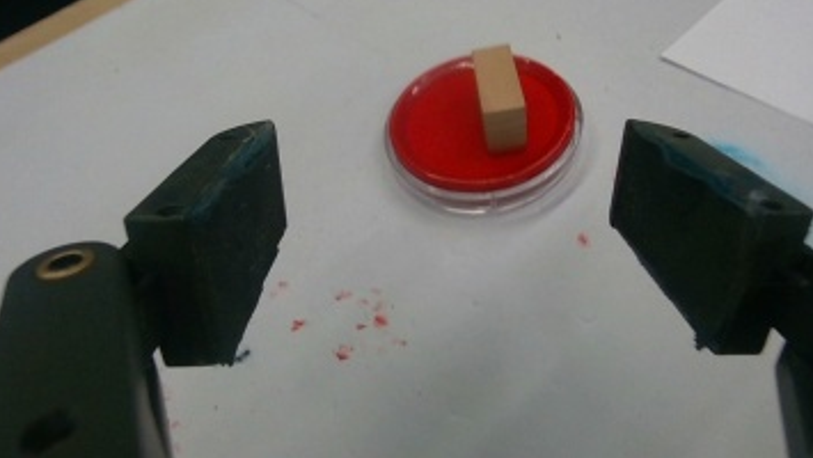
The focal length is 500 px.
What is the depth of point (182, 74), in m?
0.290
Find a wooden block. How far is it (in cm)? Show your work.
Position in the image: (500, 88)
Endpoints: (493, 46), (510, 150)
Size in pixels = sqrt((510 - 493)^2 + (150 - 46)^2) = 105 px
Physical size ≈ 4.0 cm
Depth = focal length * physical size / size in pixels = 500 * 4.0 / 105 = 19.0 cm
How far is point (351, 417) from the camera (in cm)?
15.4
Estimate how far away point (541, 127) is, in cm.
19.4
